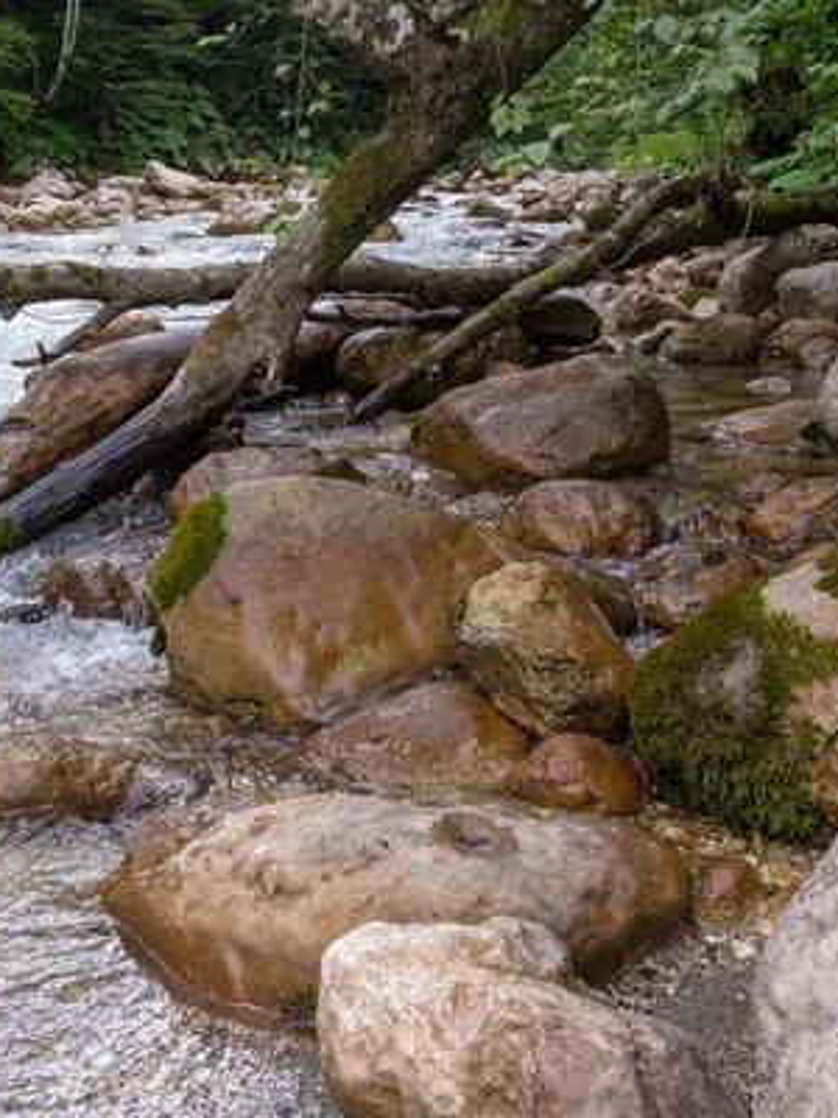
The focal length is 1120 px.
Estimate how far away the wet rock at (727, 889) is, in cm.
285.2
